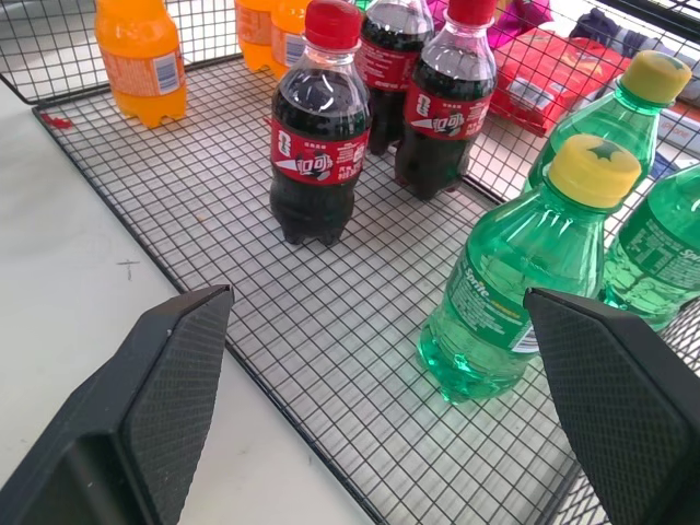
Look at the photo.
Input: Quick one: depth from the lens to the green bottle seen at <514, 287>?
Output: approximately 7.3 in
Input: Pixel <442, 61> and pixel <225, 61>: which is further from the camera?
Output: pixel <225, 61>
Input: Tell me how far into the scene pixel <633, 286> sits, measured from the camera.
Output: approximately 10.7 in
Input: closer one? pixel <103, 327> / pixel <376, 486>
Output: pixel <376, 486>
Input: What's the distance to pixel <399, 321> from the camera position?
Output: approximately 11.6 in
